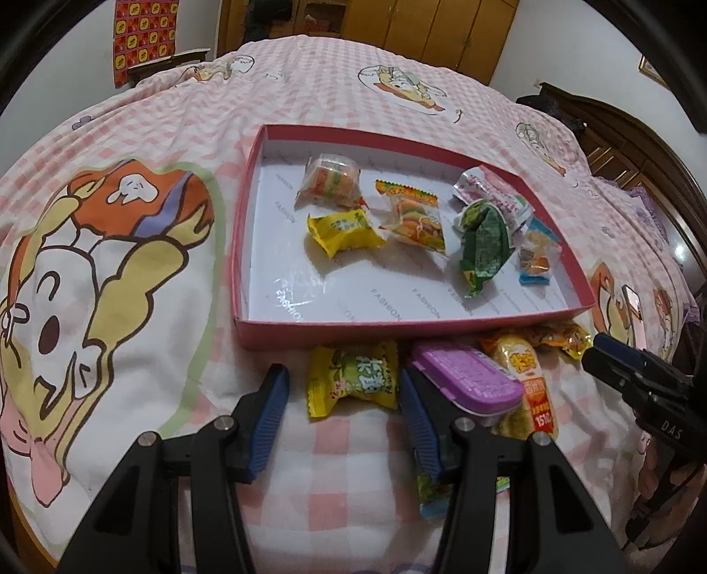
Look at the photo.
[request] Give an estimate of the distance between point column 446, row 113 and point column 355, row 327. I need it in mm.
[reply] Roughly 684 millimetres.
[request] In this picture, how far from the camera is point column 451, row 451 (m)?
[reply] Roughly 0.066 metres from the viewpoint.
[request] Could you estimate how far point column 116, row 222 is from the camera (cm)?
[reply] It's roughly 12.2 centimetres from the lens.
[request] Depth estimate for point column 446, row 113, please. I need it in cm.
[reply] That's 51.9 centimetres.
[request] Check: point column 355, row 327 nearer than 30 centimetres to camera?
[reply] yes
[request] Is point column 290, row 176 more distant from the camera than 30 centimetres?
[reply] no
